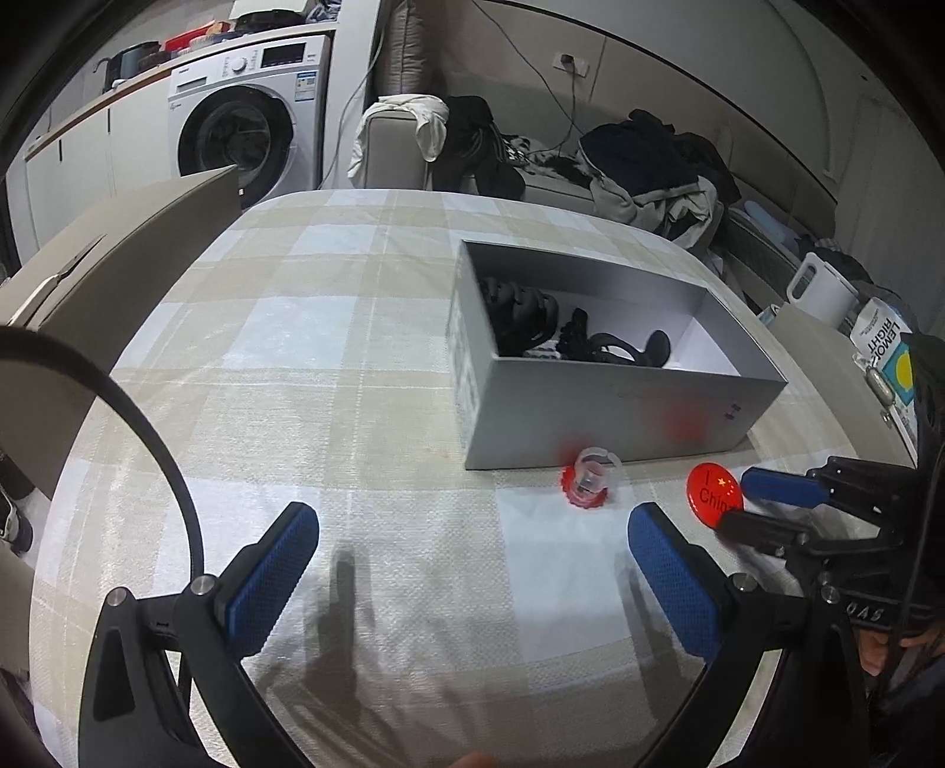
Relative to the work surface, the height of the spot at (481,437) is 25 millimeters.
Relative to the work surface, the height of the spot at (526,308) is 45 millimeters.
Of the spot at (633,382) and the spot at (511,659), the spot at (511,659) is lower.
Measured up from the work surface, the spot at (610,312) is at 30 millimeters.
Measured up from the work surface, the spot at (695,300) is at 52 millimeters.
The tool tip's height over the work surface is 17 millimeters.
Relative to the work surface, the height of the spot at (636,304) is 39 millimeters.
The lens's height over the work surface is 134 millimeters.
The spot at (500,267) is 50 millimeters above the work surface.
